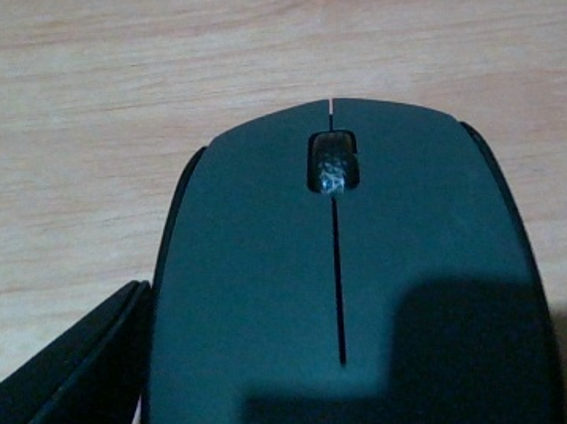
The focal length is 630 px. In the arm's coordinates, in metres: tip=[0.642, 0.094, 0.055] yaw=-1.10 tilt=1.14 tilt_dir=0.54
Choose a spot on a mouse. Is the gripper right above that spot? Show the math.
Mouse: pixel (353, 328)
Where the gripper would land: (390, 300)
Error right in the picture ≈ -0.004 m
Error up in the picture ≈ -0.010 m
Picture right, in the arm's axes = (cos(yaw), sin(yaw)) = (cos(-1.10), sin(-1.10)) = (0.454, -0.891)
Picture up, in the arm's axes = (-sin(yaw), cos(yaw)) = (0.891, 0.454)
Move = error right · picture right + error up · picture up = -0.004 · (0.454, -0.891) + (-0.010) · (0.891, 0.454) = (-0.011, -0.001) m
Goal = tip + move = (0.642, 0.094) + (-0.011, -0.001) = (0.631, 0.093) m
Distance to move = √((-0.011)² + (-0.001)²) = 0.011 m
Lined up (within 0.02 m)? 0.011 < 0.02, so yes
